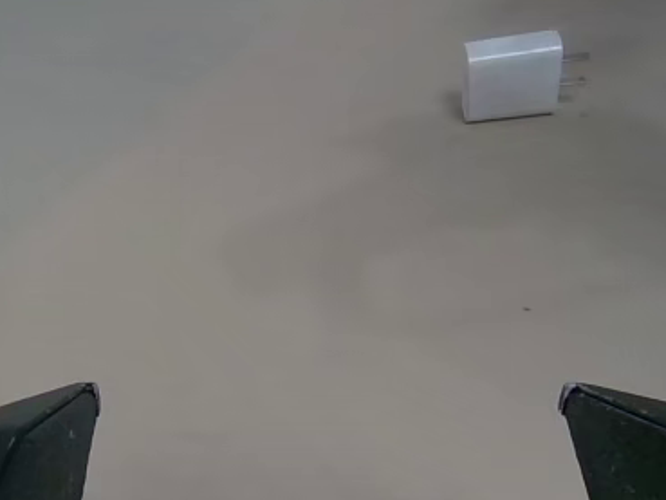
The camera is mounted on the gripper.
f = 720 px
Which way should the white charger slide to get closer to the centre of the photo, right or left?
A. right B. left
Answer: B
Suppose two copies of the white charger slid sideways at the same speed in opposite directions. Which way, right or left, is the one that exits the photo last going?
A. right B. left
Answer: B
